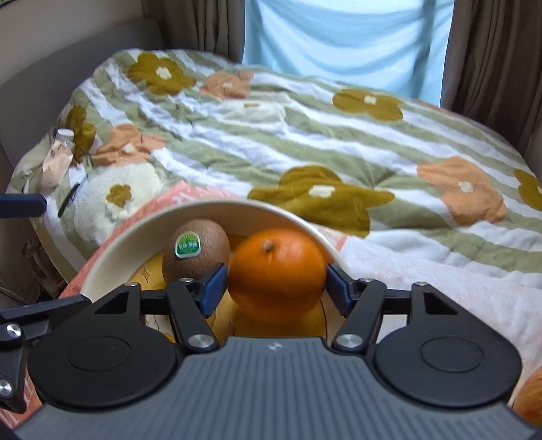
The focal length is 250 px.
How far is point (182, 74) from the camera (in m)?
0.986
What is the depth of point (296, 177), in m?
0.579
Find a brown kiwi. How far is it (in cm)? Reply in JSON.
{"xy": [213, 242], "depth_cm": 17.3}
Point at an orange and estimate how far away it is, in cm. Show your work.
Position in the image: (277, 269)
Edges: (228, 275), (325, 275)
Apparent span = 325 - 228 = 97 px
Real span ~ 5.0 cm
Distance = focal length * real span / apparent span = 250 * 5.0 / 97 = 12.9 cm
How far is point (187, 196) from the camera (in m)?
0.254
